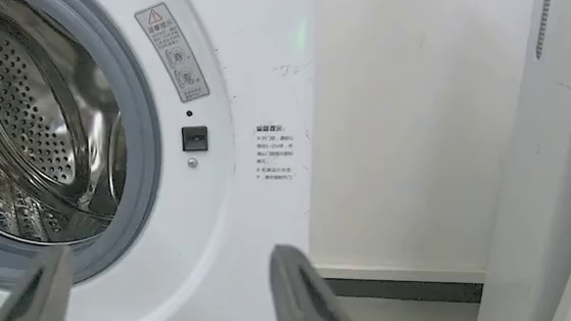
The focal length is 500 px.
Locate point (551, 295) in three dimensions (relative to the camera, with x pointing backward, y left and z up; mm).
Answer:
(-678, -319, -168)

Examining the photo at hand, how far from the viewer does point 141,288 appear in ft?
1.58

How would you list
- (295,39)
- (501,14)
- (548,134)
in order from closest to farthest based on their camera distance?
(295,39), (548,134), (501,14)

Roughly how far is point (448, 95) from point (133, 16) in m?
0.63

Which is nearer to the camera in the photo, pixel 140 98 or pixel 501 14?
pixel 140 98

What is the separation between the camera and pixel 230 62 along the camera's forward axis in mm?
399

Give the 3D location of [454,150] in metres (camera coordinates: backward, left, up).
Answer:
(-0.933, -0.273, 0.012)

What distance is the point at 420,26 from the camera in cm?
87.7

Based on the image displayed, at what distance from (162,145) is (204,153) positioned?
0.128ft

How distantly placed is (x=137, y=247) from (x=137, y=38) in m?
0.19

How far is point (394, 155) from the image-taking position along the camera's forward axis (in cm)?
94.1

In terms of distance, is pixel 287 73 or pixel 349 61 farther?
pixel 349 61

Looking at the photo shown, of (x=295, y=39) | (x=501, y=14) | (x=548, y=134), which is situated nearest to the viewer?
(x=295, y=39)

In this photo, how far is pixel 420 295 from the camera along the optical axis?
40.32 inches

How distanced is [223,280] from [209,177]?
98 millimetres

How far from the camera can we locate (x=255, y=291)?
1.506ft

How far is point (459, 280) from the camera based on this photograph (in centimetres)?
100.9

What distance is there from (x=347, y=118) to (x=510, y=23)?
263mm

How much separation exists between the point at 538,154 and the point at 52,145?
2.344ft

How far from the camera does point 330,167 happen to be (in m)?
0.95

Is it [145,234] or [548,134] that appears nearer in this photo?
[145,234]

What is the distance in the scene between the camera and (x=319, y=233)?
0.99 m

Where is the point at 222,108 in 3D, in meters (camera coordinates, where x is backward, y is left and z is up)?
(-0.423, 0.052, 0.043)
